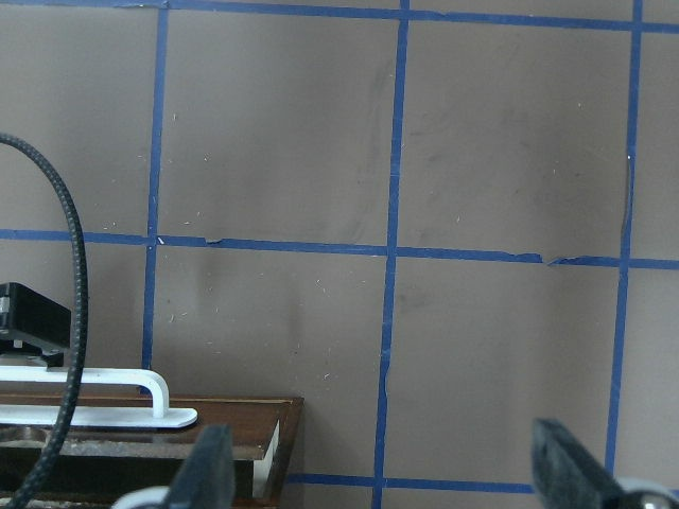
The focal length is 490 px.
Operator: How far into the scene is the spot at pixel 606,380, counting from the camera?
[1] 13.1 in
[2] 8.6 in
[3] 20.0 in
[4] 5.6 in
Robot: 3
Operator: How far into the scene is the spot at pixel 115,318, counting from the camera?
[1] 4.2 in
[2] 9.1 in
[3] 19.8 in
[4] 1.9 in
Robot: 3
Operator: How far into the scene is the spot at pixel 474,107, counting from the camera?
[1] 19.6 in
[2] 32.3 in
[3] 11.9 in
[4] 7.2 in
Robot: 1
